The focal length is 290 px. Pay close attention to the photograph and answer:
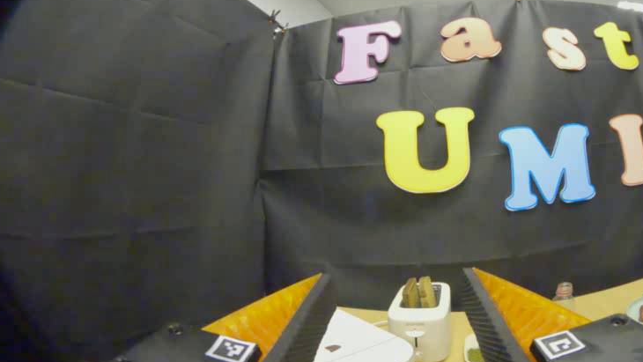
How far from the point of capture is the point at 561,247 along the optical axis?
0.669m

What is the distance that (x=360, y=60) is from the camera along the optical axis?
109.3 centimetres

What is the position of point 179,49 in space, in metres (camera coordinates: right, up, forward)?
(-0.575, 0.515, 0.857)

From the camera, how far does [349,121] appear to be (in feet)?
3.483

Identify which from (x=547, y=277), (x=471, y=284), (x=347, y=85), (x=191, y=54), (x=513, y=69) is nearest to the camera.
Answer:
(x=471, y=284)

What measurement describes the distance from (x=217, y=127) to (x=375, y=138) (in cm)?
62.3

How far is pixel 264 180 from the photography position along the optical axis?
1.180 metres

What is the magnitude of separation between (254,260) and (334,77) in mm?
938

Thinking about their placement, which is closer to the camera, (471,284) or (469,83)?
(471,284)

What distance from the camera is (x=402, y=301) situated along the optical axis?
0.523 meters

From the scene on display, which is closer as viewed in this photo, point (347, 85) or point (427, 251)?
point (427, 251)

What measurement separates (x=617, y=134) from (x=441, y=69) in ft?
2.532

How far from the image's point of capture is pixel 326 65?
116.4cm

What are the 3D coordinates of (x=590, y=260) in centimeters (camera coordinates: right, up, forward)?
(88.1, -36.0, 60.0)

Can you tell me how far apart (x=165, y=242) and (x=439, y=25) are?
142.3 cm

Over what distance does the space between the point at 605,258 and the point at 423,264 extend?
0.686m

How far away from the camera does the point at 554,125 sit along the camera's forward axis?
28.30 inches

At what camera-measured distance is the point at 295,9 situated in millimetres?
2169

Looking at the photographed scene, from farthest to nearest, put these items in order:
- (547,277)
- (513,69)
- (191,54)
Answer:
1. (191,54)
2. (513,69)
3. (547,277)

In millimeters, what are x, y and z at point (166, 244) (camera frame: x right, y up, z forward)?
(-531, -244, 817)

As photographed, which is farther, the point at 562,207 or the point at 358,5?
the point at 358,5

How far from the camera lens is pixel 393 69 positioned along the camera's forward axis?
1.020 m

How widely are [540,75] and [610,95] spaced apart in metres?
0.331
